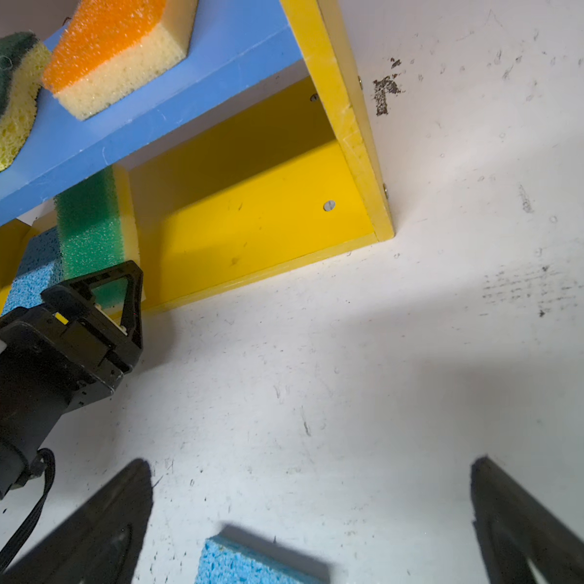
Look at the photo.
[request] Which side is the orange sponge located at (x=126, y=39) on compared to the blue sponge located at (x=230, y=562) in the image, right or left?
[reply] left
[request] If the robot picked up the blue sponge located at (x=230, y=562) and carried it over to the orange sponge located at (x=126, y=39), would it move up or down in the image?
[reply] up
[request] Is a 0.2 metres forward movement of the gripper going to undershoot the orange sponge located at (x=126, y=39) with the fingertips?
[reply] no
